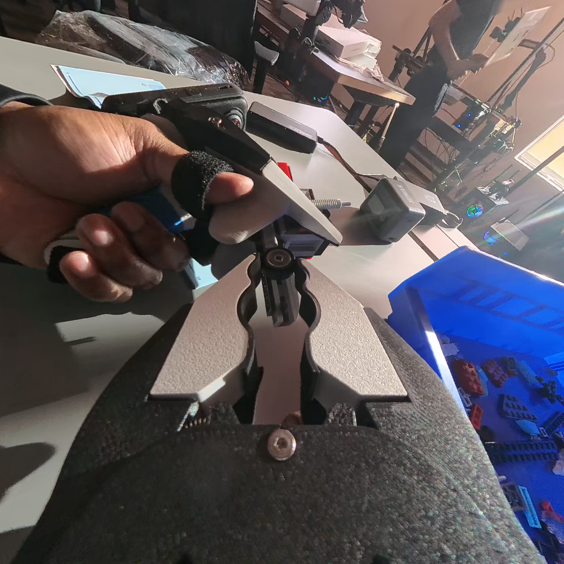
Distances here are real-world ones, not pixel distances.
How far is pixel <524, 30> located from pixel <419, 370>?
2.99 meters.
hey which is further back, pixel <79, 171> or pixel <297, 11>
Pixel <297, 11>.
I need the depth offset of pixel <524, 30> relative to pixel <419, 370>, please.
1.63 meters.
Need the farther of pixel <35, 217> and pixel <447, 97> from the camera.
Pixel <447, 97>.
Pixel <149, 271> is how far from the camera?
0.15 meters.
